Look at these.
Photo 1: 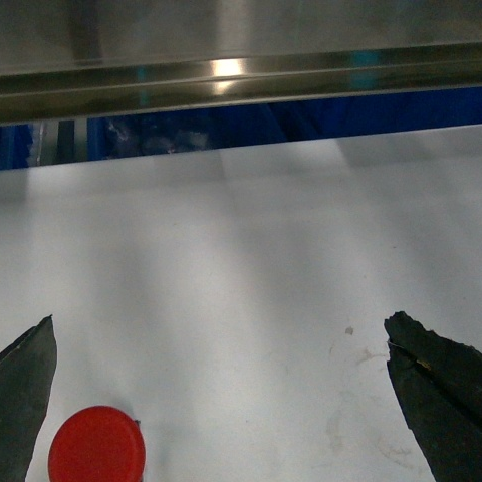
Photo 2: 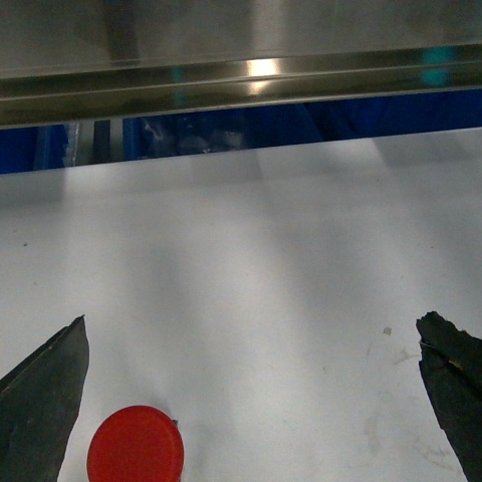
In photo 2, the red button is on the left.
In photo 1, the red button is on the left.
